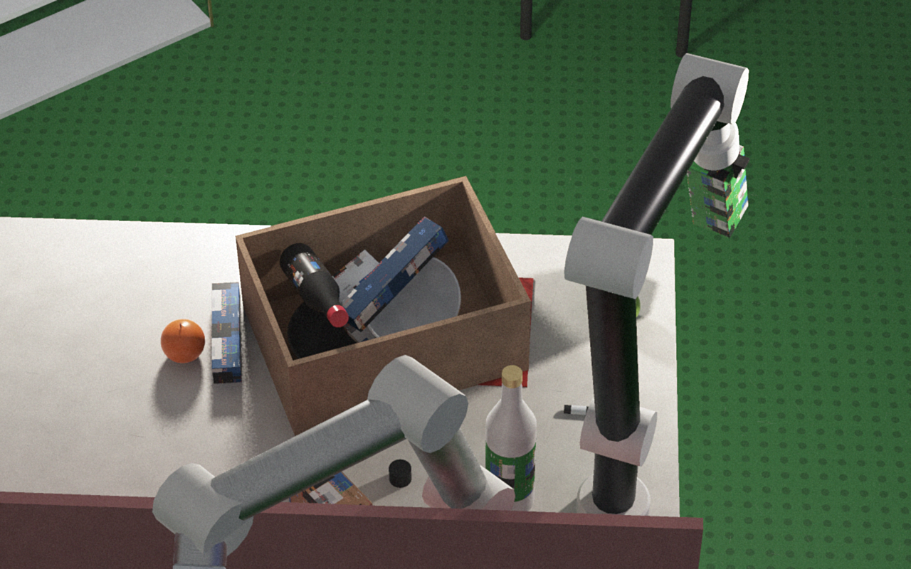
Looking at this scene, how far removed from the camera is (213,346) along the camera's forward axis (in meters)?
3.668

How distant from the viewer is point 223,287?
375.6cm

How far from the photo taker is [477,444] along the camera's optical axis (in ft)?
11.729

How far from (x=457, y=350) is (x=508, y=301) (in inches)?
5.30

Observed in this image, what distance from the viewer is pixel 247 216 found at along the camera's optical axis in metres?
5.058

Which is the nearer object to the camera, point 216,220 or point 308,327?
point 308,327

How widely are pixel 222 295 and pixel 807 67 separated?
2.124m

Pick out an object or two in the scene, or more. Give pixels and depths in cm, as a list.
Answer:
- cap (400, 473): 350.2 cm

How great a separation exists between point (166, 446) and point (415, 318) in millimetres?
449

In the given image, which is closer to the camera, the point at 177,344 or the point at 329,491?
the point at 329,491

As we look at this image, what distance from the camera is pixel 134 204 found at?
5.086m

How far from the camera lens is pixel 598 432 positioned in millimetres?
3305

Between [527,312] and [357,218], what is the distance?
346mm

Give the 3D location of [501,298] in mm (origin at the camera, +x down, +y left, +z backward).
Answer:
(23, -75, -3689)

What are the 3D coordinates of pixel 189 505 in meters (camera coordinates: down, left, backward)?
(0.291, 0.350, -2.957)

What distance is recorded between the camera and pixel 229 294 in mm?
3746

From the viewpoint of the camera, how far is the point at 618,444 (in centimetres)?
330.0
